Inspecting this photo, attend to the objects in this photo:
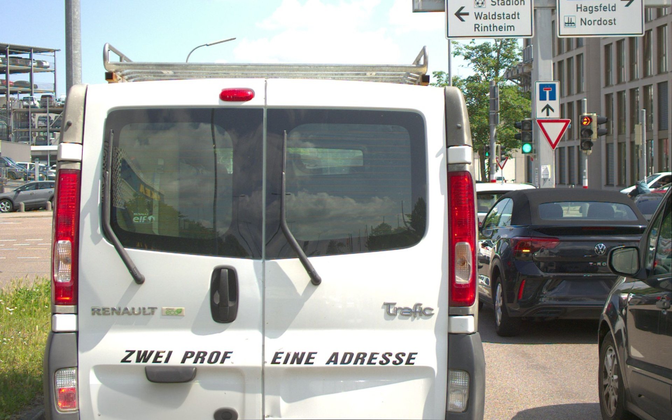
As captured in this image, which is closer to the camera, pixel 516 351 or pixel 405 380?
pixel 405 380

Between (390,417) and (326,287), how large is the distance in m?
0.59

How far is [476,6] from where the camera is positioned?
28.4 metres

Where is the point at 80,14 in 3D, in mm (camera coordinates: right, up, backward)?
(-2733, 2041, -12923)

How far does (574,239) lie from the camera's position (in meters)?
11.5

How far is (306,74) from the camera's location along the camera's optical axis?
16.6 feet

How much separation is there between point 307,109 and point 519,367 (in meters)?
5.88

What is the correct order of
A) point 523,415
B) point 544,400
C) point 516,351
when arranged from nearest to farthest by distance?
point 523,415, point 544,400, point 516,351

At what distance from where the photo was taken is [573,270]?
1143cm

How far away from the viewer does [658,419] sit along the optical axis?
6.55 m

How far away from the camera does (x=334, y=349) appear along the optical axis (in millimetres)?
4884

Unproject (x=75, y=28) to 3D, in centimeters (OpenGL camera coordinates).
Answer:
(-281, 191, -1302)

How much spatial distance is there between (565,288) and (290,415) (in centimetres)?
706

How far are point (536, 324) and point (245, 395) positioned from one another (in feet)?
27.1

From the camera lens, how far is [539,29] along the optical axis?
2842cm

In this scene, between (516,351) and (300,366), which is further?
(516,351)

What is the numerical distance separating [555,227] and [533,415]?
13.0ft

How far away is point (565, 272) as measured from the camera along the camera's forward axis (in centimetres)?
1148

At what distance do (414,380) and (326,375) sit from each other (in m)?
0.36

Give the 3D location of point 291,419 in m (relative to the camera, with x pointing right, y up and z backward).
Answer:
(-0.17, -0.86, -4.86)

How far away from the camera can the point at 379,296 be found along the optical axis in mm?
4920

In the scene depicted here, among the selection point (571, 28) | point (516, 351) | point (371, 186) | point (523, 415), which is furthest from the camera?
point (571, 28)

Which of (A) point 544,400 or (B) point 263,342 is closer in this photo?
(B) point 263,342
